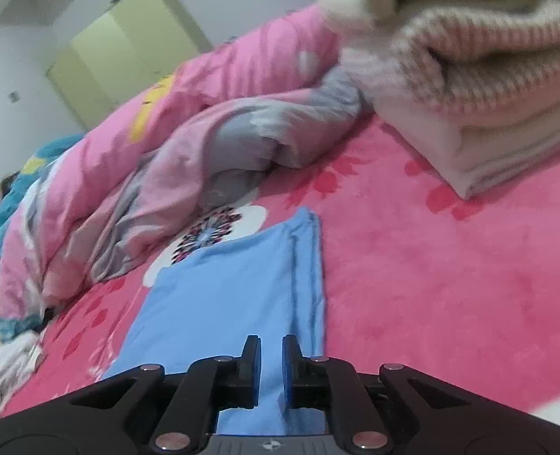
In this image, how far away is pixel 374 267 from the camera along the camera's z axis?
250mm

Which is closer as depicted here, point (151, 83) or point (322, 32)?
point (322, 32)

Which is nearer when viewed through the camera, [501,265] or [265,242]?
[501,265]

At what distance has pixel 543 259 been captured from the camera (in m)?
0.16

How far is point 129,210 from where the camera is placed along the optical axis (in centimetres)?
58.1

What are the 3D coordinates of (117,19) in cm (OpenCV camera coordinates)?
(-105.4, -142.5, 174.6)

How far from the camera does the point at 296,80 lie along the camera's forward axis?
549 millimetres

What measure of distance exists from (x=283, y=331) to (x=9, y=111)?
7.513ft

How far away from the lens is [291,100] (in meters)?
0.47

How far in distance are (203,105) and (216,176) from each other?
0.463ft

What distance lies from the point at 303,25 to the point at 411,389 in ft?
1.98

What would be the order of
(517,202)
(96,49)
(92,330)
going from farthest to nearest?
1. (96,49)
2. (92,330)
3. (517,202)

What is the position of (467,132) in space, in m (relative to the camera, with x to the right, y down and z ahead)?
(0.153, -0.082, 0.239)

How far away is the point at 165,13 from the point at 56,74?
938mm

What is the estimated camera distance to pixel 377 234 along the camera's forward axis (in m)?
0.29

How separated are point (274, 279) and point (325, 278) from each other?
0.141 ft

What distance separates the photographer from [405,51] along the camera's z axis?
20.2cm

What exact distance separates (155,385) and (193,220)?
52.8cm

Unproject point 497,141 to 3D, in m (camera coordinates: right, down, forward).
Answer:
(0.182, -0.077, 0.235)

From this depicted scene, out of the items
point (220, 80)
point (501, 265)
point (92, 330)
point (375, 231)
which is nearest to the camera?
point (501, 265)

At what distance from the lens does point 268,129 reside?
429 mm

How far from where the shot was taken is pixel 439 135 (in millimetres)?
255

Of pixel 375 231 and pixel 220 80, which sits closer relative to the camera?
pixel 375 231
